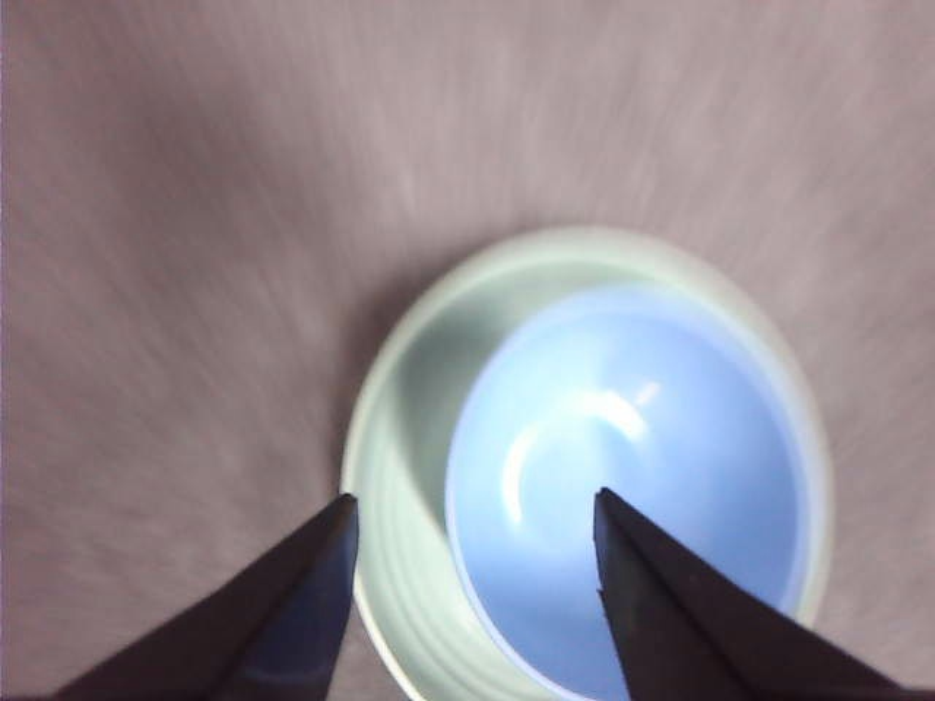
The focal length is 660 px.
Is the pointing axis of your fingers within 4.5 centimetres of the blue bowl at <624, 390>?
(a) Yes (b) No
(b) No
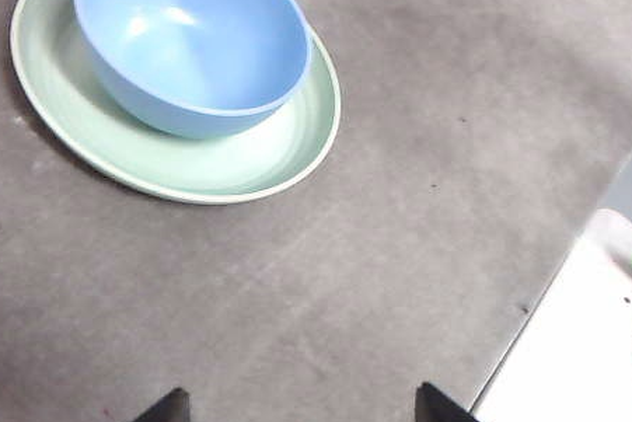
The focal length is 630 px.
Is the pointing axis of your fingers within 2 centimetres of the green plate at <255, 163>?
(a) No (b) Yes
(a) No
